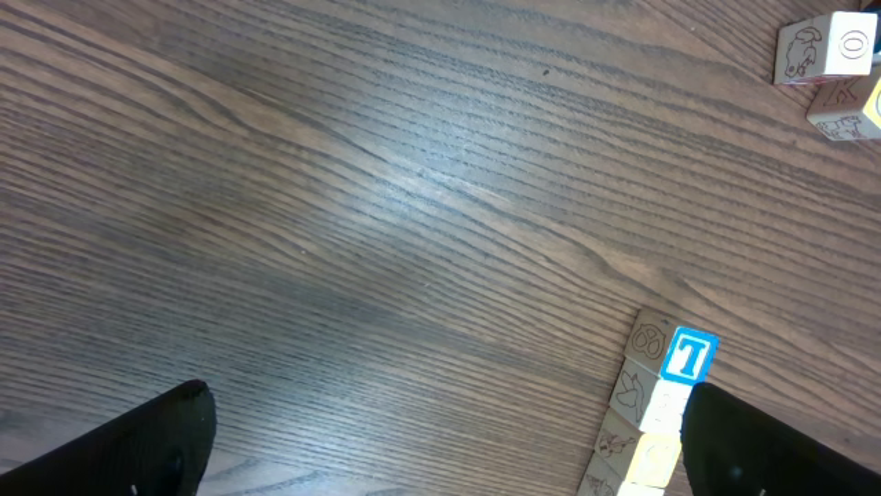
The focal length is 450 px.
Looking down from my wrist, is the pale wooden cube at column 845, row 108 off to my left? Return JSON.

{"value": false}

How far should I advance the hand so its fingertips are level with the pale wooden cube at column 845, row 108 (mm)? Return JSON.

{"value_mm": 185}

